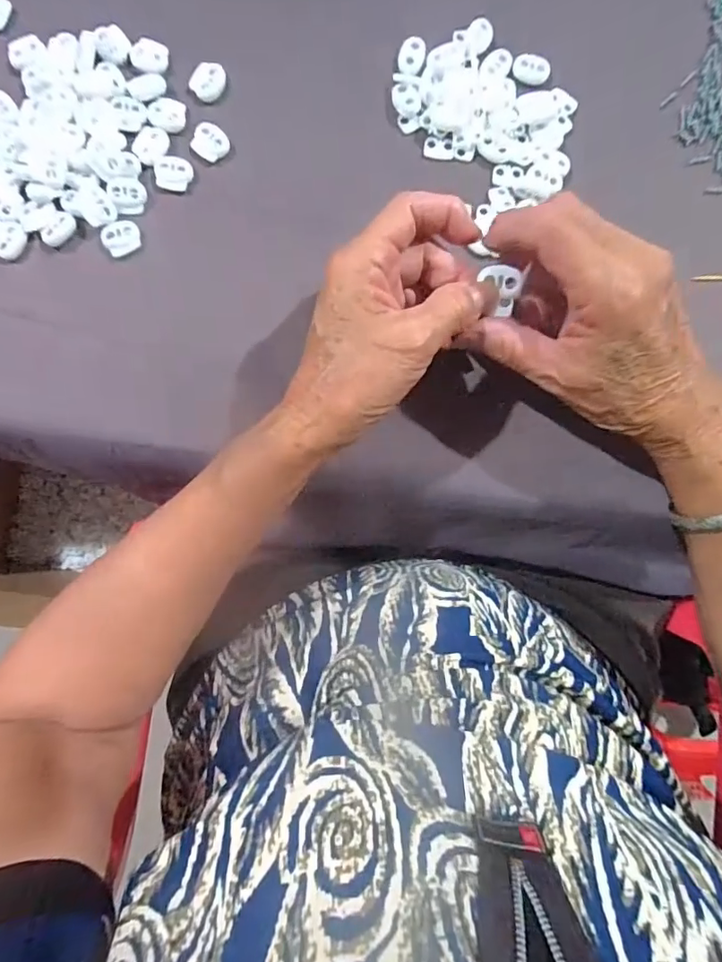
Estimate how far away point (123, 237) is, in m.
0.30
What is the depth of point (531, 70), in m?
0.31
